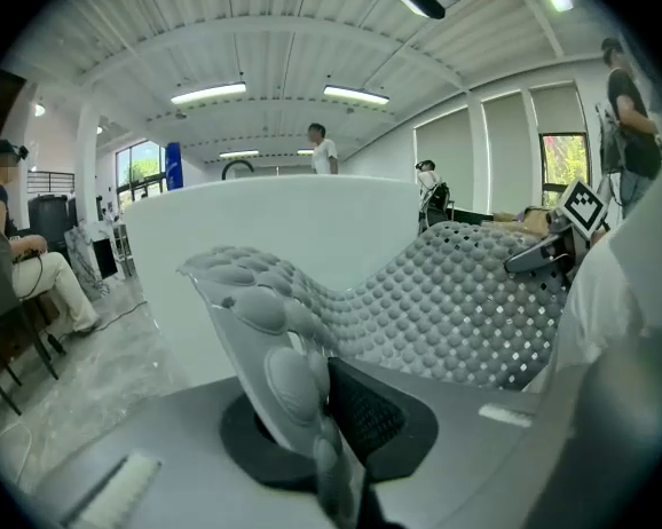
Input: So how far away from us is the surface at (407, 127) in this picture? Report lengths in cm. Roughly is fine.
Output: 341 centimeters.
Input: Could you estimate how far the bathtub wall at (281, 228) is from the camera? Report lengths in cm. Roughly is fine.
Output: 33 centimeters.
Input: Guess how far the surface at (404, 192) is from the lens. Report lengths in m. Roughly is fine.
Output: 0.39 meters.
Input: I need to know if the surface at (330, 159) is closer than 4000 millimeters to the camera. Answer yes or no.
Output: Yes.
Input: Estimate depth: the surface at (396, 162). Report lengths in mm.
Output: 4024 millimeters.
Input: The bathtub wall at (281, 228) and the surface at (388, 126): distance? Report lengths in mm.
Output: 5133 millimeters.
